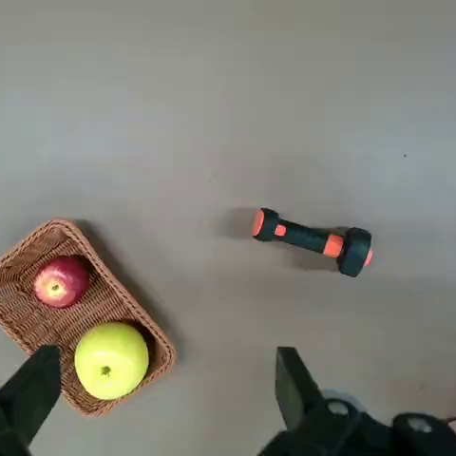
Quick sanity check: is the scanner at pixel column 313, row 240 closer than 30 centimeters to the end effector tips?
no
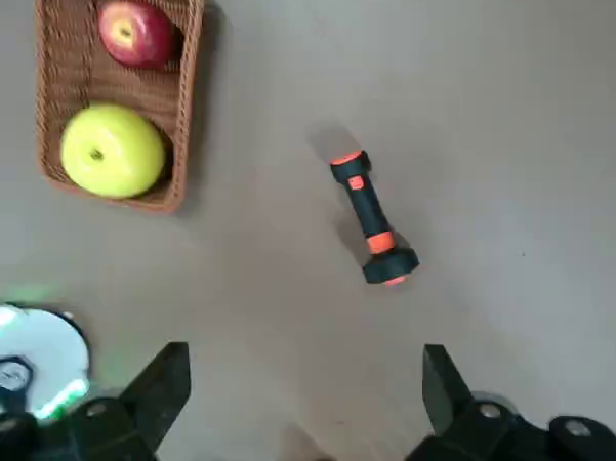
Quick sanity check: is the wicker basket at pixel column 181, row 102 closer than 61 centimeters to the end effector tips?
yes
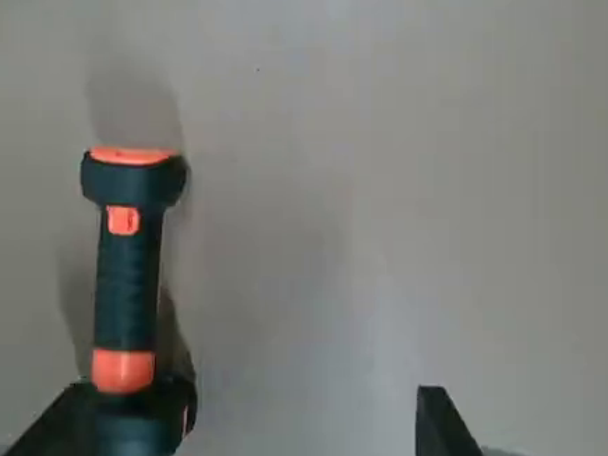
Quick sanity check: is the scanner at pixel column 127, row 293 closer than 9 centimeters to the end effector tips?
no
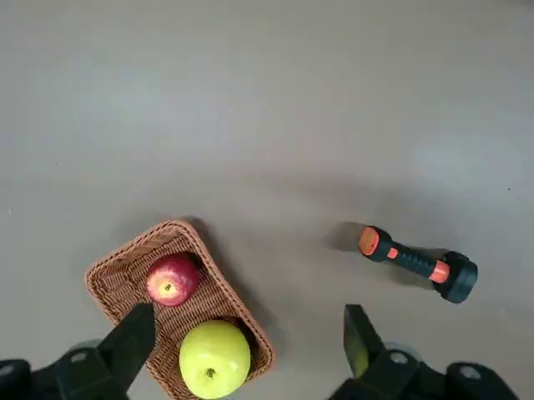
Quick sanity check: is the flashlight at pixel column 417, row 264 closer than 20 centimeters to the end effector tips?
no
